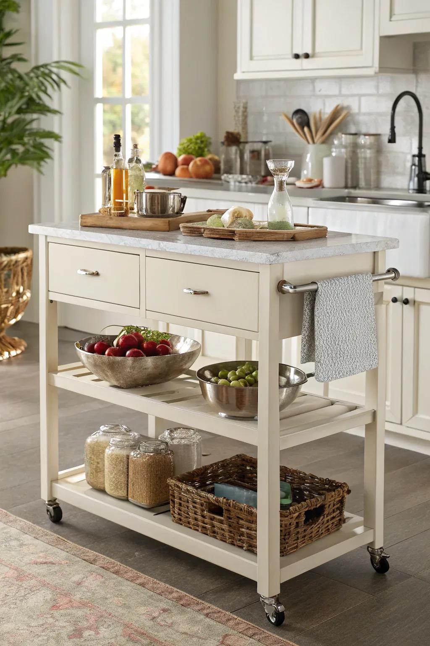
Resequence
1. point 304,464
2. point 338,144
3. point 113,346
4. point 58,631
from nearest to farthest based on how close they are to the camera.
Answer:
point 58,631, point 113,346, point 304,464, point 338,144

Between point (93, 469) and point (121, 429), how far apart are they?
16 centimetres

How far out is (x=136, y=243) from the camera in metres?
2.44

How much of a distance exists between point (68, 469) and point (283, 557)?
1.14 meters

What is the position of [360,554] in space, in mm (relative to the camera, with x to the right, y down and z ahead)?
(450, 714, 2660)

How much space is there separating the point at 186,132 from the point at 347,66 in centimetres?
136

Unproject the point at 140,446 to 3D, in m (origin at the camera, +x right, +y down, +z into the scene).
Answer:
(-0.23, 0.38, 2.69)

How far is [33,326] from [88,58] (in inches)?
72.5

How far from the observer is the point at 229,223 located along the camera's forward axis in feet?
7.92

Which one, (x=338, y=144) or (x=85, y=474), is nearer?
(x=85, y=474)

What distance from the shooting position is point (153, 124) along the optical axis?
16.9 ft

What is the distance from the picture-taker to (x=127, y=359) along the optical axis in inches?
103

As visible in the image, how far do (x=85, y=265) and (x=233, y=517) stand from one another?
888 mm

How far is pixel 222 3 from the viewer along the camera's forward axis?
504cm

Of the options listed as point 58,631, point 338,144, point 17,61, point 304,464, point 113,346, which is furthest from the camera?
point 17,61

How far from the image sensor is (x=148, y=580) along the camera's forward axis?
246 cm

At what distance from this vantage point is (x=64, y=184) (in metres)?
5.68

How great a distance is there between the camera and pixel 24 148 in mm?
5461

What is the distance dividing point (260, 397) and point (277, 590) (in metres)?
0.51

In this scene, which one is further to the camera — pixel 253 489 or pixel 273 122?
pixel 273 122

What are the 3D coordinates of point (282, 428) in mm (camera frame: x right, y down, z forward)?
(180, 281, 2295)

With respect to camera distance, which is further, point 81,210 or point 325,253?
point 81,210

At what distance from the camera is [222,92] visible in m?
5.15
